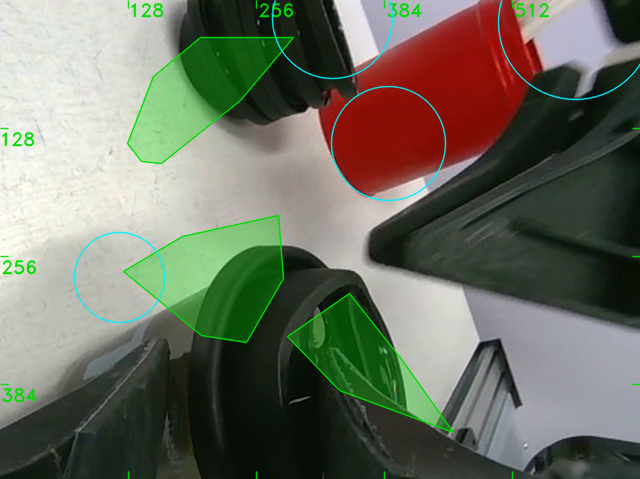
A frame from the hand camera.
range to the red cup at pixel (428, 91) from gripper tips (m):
0.326
